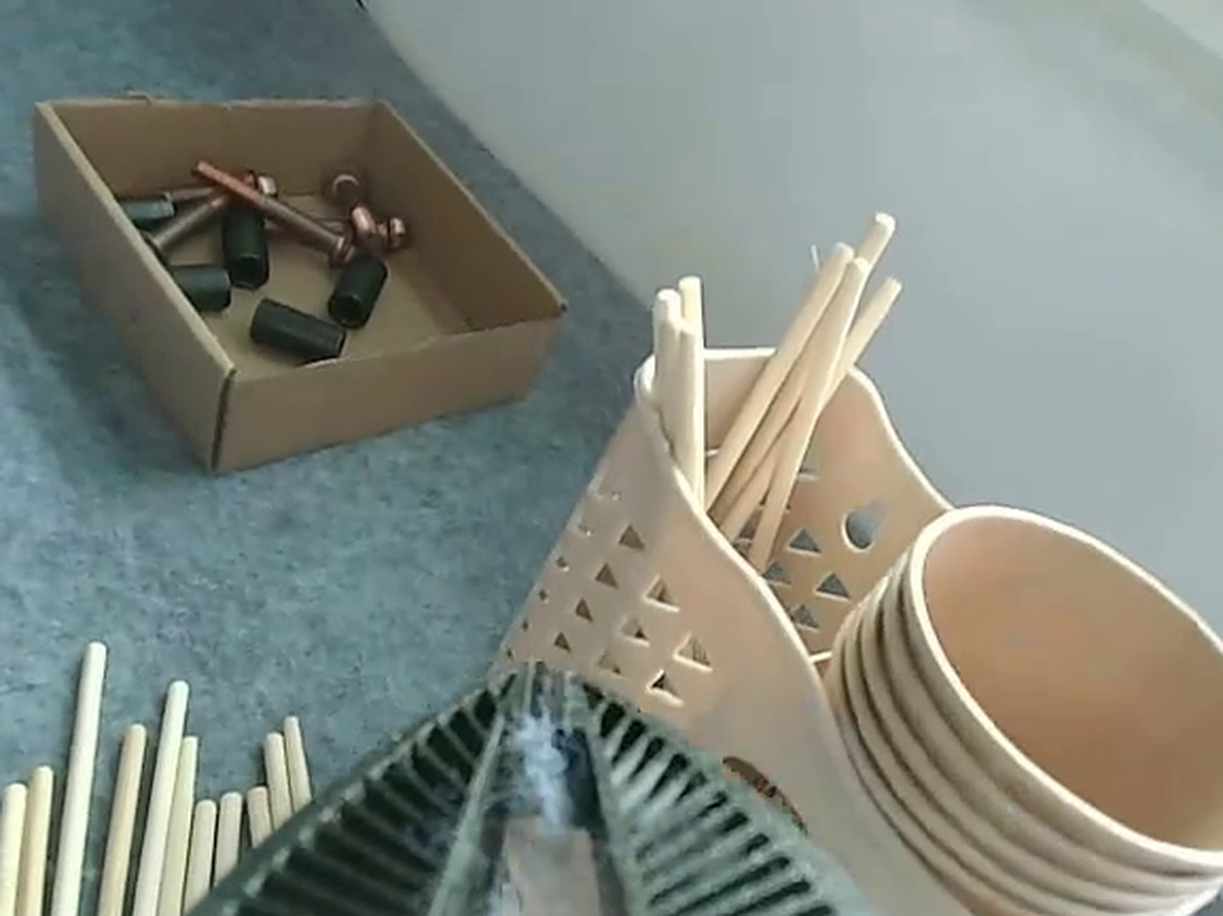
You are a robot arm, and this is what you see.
From where this photo was taken, how far away is the box near <399, 372>? 35.6 centimeters
Edge to edge, how wide is the box near <399, 372>? 16.1 centimeters
What's the z-distance of the basket near <651, 575> from the camera? 21.3 centimeters
How far off is the box near <399, 372> from the basket near <651, 575>? 18.1 centimeters
